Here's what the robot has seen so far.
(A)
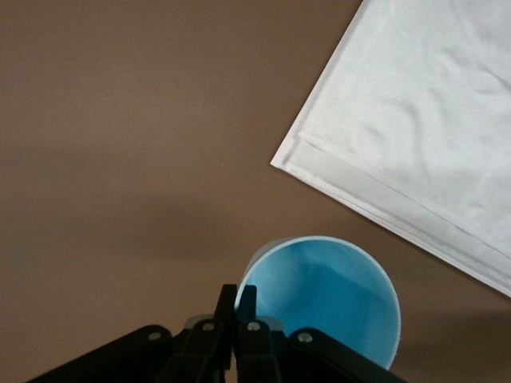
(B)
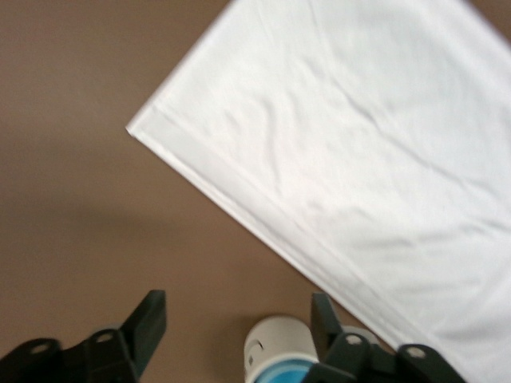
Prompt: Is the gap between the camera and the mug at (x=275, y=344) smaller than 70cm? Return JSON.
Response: {"estimate": true}

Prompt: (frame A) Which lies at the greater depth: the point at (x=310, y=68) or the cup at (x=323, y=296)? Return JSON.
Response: {"estimate": "point at (x=310, y=68)"}

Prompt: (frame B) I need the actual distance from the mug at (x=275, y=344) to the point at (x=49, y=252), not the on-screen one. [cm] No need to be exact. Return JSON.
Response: {"estimate_cm": 27}

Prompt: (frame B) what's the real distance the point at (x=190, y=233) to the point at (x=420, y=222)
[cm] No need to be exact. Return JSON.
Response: {"estimate_cm": 28}

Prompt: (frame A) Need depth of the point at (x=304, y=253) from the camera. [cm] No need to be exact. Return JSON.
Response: {"estimate_cm": 20}

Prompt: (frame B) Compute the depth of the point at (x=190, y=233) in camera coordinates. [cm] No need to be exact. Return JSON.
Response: {"estimate_cm": 36}

